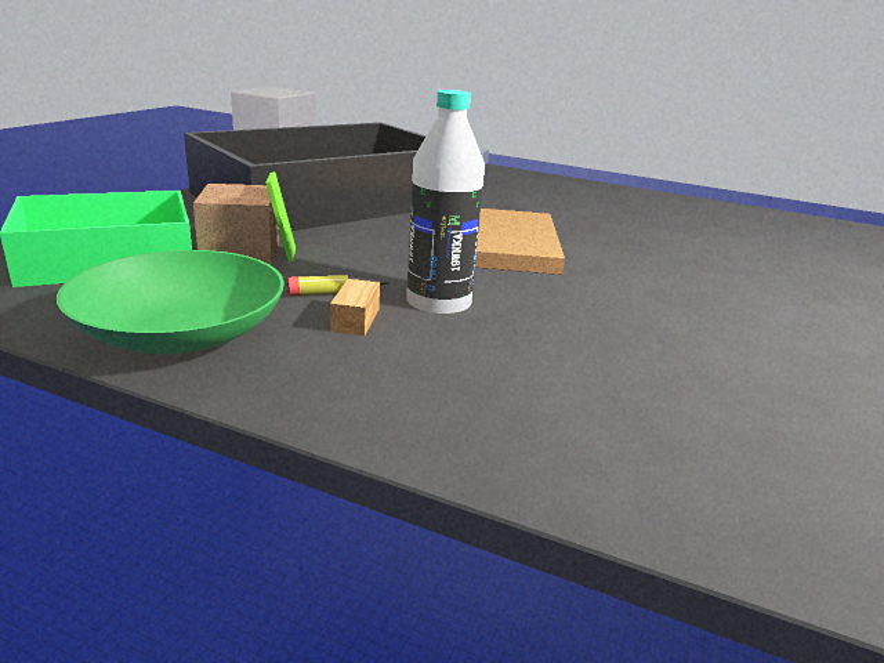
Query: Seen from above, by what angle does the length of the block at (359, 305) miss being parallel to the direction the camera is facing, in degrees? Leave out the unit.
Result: 6
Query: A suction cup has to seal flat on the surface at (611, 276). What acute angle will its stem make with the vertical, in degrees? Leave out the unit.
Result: 0
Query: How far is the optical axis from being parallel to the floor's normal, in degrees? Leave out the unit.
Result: 64
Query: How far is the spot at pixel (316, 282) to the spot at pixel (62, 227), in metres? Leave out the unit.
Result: 0.325
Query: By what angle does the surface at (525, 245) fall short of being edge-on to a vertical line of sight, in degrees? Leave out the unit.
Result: 90
